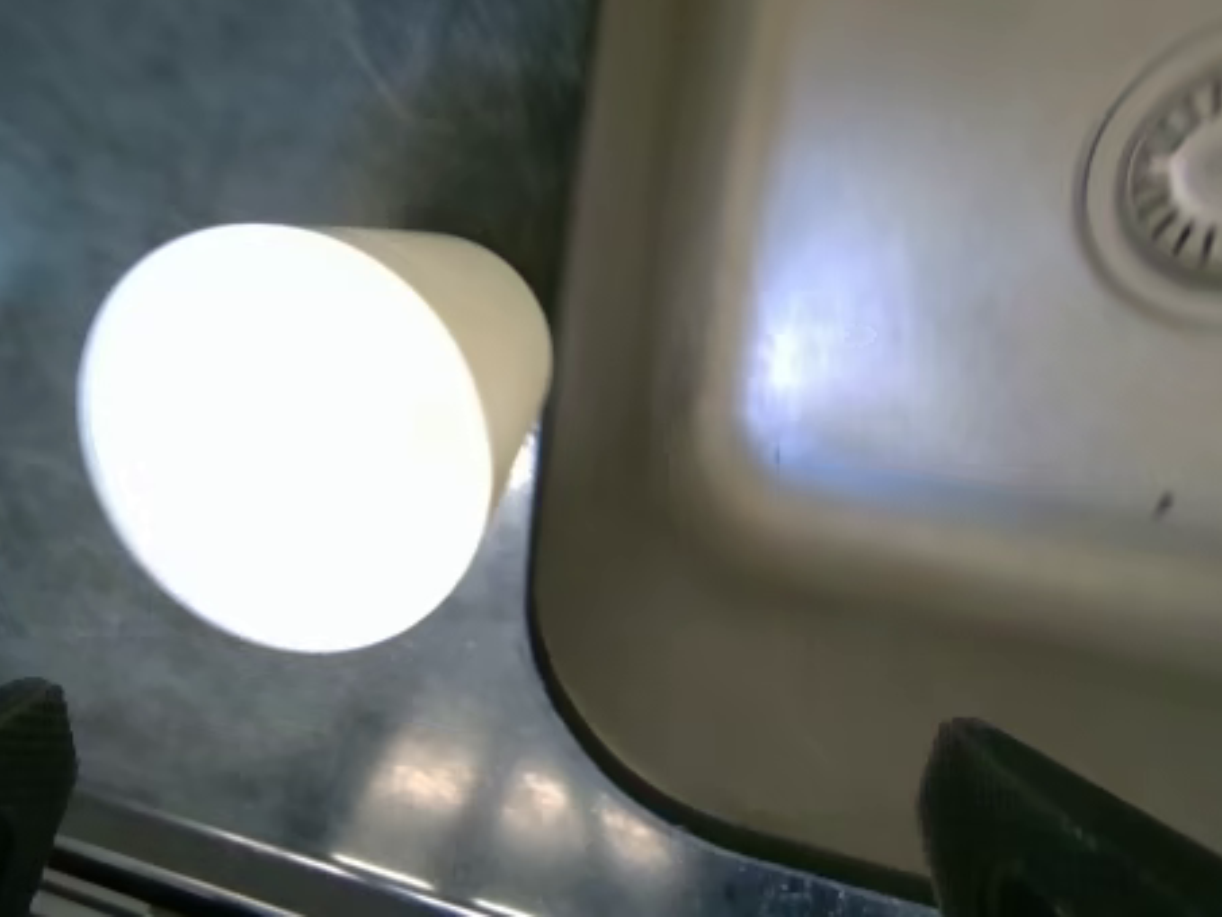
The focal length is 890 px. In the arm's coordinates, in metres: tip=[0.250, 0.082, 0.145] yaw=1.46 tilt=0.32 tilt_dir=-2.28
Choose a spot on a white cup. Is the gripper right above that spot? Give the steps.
White cup: pixel (316, 368)
Spot straight below the gripper: (648, 422)
Gap right in the picture ≈ -0.042 m
Gap up in the picture ≈ 0.032 m
Picture right, in the arm's axes = (cos(yaw), sin(yaw)) = (cos(1.46), sin(1.46)) = (0.111, 0.994)
Picture up, in the arm's axes = (-sin(yaw), cos(yaw)) = (-0.994, 0.111)
Move = gap right · picture right + gap up · picture up = -0.042 · (0.111, 0.994) + 0.032 · (-0.994, 0.111) = (-0.036, -0.038) m
Goal = tip + move = (0.250, 0.082) + (-0.036, -0.038) = (0.214, 0.044) m
Length of the move = √((-0.036)² + (-0.038)²) = 0.052 m
Lined up (within 0.02 m)? 0.052 ≥ 0.02, so no
